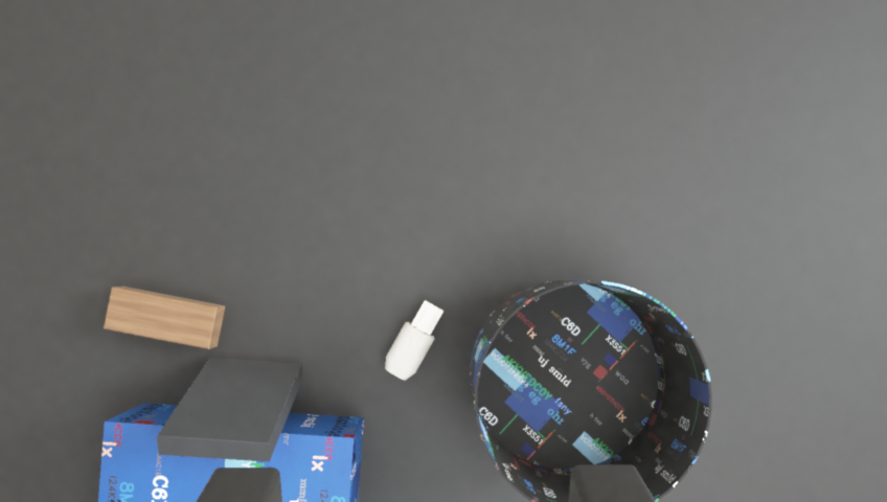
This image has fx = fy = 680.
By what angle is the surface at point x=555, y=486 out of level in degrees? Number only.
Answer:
89
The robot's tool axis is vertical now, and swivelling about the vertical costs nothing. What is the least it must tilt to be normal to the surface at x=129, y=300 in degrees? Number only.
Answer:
0
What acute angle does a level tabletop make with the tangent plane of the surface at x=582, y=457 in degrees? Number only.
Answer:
0
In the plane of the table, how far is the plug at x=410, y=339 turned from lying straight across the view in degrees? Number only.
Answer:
60
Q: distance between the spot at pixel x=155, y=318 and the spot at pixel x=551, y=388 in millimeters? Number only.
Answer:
216
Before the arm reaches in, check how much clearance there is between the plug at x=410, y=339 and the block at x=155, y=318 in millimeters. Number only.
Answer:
93
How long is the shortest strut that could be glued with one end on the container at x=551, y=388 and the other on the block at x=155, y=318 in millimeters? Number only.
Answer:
139
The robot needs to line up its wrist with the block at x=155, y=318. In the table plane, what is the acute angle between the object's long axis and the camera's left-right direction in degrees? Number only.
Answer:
11
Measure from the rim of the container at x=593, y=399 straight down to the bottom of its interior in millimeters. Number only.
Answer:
68
